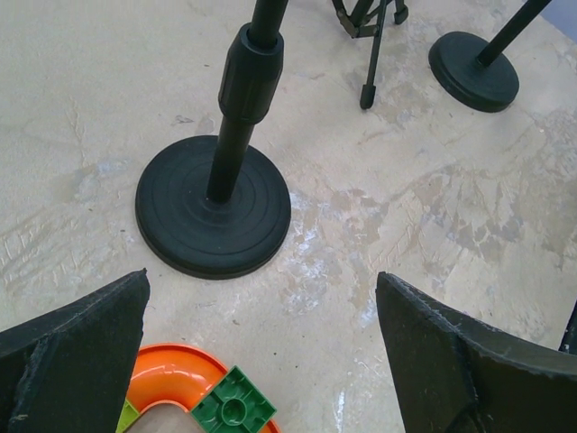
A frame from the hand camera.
<question>Can you tell me which is farther away, the spot at x=22, y=23 or the spot at x=137, y=406?</question>
<answer>The more distant is the spot at x=22, y=23.</answer>
<question>Can you tell me which is farther away, the spot at x=131, y=115 or the spot at x=12, y=252?</question>
<answer>The more distant is the spot at x=131, y=115.</answer>
<question>How far from the camera would you say the round-base stand at x=212, y=207 is? Report lengths in centimeters.</question>
<answer>Close to 26.3 centimeters.</answer>
<question>What distance is the spot at x=223, y=191 from the camera at? Report lengths in centimeters.</question>
<answer>It's about 25.1 centimeters away.</answer>
<question>Camera distance of the spot at x=210, y=199? Report lengths in centimeters.</question>
<answer>Estimated at 26.3 centimeters.</answer>
